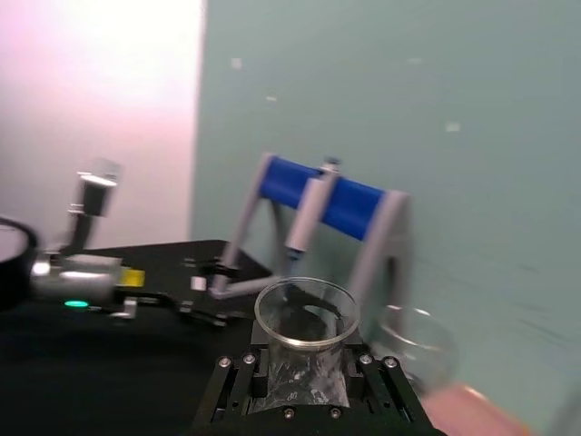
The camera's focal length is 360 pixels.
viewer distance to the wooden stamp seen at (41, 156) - not in the image
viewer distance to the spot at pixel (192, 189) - 114.4 centimetres
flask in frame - yes
